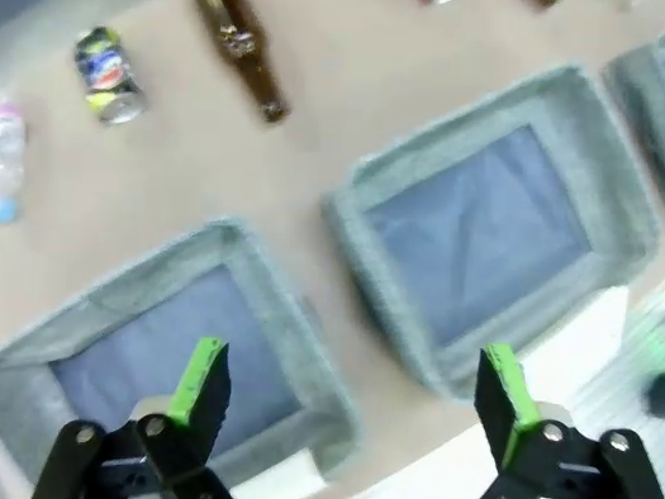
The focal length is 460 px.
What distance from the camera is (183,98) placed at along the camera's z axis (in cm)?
45.0

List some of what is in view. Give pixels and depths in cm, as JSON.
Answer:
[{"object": "black printed can", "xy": [108, 76], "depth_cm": 40.5}]

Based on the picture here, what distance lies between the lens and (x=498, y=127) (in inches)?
17.78

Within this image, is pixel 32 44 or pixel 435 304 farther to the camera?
pixel 32 44

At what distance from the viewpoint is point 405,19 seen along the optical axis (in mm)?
478

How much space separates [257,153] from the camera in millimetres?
449

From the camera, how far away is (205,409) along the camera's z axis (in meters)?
0.12

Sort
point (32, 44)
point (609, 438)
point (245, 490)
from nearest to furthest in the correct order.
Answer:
point (609, 438) < point (245, 490) < point (32, 44)

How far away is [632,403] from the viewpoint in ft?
1.97

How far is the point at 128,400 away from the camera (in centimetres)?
40.5

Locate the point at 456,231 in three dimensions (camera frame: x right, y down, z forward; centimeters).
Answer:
(12.5, -1.8, 45.2)

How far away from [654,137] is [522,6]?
232mm

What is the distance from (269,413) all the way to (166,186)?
24.4cm

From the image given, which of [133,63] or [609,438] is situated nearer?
[609,438]

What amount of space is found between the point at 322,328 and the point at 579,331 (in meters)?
0.24

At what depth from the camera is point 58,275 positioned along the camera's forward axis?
418 mm

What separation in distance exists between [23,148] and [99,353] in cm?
24.9

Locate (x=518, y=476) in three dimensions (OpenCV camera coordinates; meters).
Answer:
(0.039, 0.048, 0.083)
